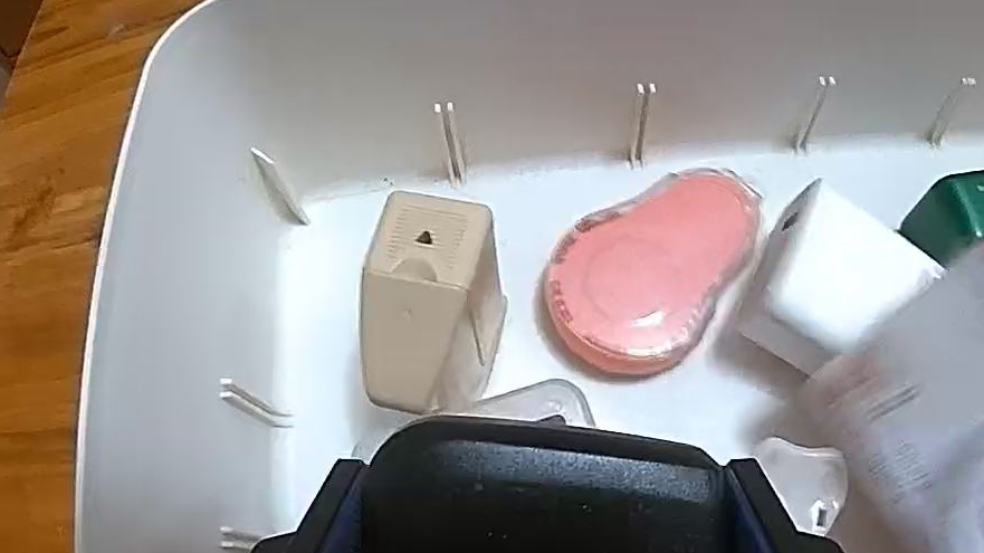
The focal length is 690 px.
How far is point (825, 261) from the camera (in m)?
0.177
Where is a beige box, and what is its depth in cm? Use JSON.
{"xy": [426, 287], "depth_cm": 14.2}
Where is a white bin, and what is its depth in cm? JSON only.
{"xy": [426, 21], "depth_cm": 16.3}
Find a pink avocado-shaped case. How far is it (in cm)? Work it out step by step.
Position in the image: (650, 278)
Edges: (579, 365), (710, 168)
Size in the image = √((710 - 579)² + (365 - 168)²) = 237 px
Actual size ≈ 7.1 cm
Depth = focal length × actual size / size in the image = 690 × 7.1 / 237 = 20.7 cm
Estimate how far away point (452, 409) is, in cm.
15.9
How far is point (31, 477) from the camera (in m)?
0.184
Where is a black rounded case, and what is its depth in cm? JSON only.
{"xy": [538, 535], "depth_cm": 10.0}
